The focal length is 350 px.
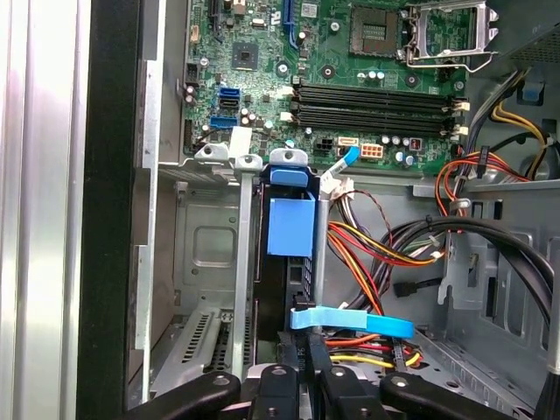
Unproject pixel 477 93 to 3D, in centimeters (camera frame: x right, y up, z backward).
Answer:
(18.4, 11.3, -31.9)

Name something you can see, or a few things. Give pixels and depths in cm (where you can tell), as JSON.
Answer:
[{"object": "disk", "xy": [290, 227], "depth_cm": 15.9}, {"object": "blue cable", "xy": [350, 319]}]

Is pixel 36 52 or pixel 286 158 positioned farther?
pixel 36 52

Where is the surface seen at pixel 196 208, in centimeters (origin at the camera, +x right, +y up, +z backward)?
(-7.4, 0.5, -30.8)

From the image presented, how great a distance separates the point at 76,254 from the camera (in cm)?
30.5

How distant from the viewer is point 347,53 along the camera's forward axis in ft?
0.982

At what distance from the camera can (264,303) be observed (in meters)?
0.163

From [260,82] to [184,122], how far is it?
73mm

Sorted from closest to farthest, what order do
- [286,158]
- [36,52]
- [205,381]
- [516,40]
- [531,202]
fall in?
1. [205,381]
2. [286,158]
3. [531,202]
4. [516,40]
5. [36,52]

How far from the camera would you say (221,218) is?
309mm

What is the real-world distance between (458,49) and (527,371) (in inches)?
10.28

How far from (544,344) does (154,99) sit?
10.17 inches

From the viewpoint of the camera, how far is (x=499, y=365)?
250 millimetres

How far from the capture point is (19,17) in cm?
29.3

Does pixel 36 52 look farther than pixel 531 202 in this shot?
Yes

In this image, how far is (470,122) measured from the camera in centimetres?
31.5

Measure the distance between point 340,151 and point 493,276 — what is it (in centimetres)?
18.1

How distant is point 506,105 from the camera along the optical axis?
1.052 feet
